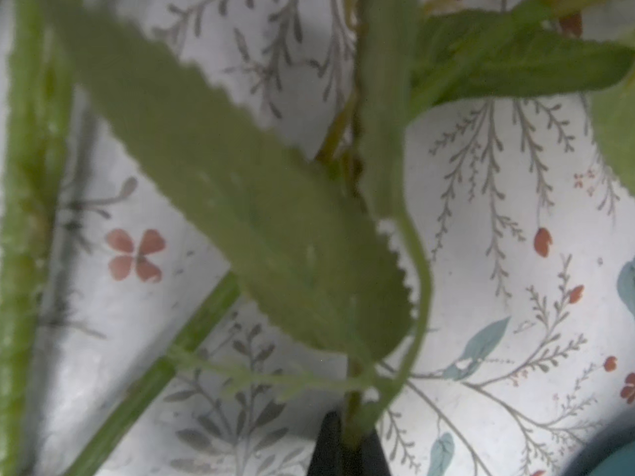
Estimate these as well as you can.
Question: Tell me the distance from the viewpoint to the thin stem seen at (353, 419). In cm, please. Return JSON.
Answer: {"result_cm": 8.9}

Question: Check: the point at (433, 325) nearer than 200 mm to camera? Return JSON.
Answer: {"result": true}

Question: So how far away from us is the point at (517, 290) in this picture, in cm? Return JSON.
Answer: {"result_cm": 10.5}

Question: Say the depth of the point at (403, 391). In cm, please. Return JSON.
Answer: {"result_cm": 10.1}

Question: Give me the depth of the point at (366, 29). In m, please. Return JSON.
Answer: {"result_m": 0.076}

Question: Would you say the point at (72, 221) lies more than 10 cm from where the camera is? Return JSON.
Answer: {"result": false}

